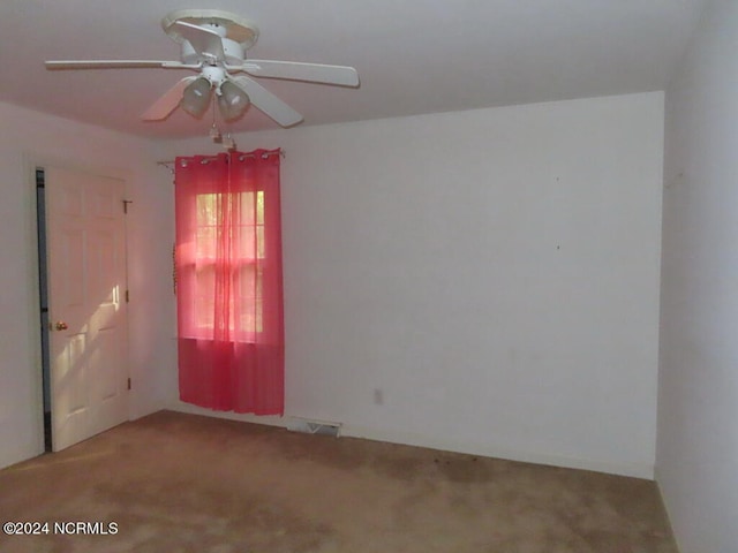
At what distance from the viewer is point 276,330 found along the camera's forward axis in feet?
12.9

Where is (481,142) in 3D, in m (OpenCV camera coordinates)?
(0.77, -0.93, 3.45)

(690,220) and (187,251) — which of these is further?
(187,251)

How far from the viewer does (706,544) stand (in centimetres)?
190

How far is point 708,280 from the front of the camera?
1.93 m

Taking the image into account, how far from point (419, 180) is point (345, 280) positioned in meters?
0.94

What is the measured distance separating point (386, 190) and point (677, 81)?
188cm

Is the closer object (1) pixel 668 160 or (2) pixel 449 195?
(1) pixel 668 160

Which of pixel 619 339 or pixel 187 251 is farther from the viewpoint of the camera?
pixel 187 251

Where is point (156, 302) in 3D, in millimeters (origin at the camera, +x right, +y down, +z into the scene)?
(-1907, 233, 4480)

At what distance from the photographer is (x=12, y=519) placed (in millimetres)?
2682

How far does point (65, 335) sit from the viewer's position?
11.9 feet

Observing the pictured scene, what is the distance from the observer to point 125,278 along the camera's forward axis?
4.16 metres

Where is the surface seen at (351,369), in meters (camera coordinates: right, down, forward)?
(-0.14, 0.72, 3.89)

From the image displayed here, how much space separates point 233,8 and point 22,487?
3008mm

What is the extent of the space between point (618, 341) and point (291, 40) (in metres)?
2.60

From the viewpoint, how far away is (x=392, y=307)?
3.74 metres

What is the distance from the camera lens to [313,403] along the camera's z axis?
4.02 m

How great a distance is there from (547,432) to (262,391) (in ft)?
7.08

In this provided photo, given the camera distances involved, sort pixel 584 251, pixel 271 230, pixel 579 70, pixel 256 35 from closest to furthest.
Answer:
pixel 256 35 < pixel 579 70 < pixel 584 251 < pixel 271 230

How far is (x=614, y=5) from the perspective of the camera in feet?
6.50

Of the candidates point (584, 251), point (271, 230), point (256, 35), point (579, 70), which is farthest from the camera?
point (271, 230)

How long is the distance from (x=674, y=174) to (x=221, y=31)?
238 centimetres
